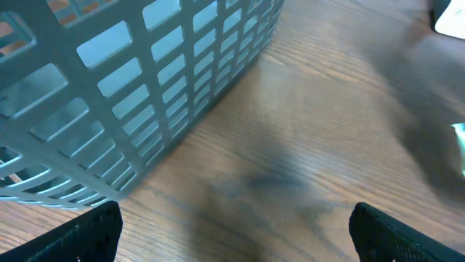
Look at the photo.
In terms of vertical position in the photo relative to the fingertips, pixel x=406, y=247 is further down.
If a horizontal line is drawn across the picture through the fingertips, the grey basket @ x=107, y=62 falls above it.
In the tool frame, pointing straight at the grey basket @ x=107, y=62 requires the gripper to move up.
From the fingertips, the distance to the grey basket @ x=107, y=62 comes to 9.2 cm.
